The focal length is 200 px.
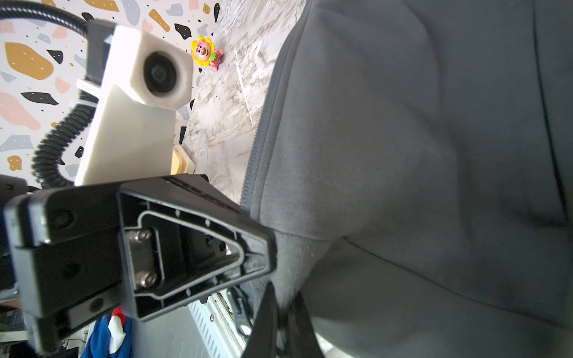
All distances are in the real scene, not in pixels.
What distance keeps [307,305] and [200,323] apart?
347 mm

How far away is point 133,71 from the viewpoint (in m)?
0.093

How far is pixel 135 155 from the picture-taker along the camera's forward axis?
117 mm

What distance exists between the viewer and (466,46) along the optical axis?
12.9 centimetres

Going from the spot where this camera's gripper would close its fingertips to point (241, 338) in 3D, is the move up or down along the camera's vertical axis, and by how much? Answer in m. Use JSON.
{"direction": "down", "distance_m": 0.157}

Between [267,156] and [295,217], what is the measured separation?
0.090ft

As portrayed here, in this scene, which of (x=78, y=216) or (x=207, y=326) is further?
(x=207, y=326)

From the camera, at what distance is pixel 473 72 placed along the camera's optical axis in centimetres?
12.6

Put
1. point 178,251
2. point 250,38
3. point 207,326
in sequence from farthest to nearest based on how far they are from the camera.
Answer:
point 250,38 > point 207,326 > point 178,251

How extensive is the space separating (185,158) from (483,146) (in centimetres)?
50.5

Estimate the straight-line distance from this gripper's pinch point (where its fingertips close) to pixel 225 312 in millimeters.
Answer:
276

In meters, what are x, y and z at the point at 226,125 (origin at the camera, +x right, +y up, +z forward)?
(-0.112, 0.098, 0.406)

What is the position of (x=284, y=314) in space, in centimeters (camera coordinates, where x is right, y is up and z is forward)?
(0.1, -4.9, 7.7)

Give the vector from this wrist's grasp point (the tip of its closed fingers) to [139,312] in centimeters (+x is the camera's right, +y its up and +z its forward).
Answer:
(-6.7, -1.0, 0.1)

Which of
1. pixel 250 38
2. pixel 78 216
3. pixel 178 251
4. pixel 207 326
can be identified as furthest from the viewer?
pixel 250 38

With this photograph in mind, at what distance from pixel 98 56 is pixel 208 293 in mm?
119

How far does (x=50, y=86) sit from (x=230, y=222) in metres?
0.631

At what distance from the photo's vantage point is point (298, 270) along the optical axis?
0.263 feet

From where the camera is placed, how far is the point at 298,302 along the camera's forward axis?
0.254ft

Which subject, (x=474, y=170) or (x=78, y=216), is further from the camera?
(x=474, y=170)

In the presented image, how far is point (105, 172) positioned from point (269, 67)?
29.5 centimetres

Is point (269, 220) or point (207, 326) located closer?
point (269, 220)

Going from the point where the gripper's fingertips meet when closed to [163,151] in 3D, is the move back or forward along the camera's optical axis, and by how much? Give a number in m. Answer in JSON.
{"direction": "forward", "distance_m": 0.036}

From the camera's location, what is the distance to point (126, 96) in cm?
10.2

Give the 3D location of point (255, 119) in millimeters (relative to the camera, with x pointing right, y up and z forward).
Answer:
(-45, 92, 341)

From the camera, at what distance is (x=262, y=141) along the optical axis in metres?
0.089

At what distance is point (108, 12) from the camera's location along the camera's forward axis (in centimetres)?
45.9
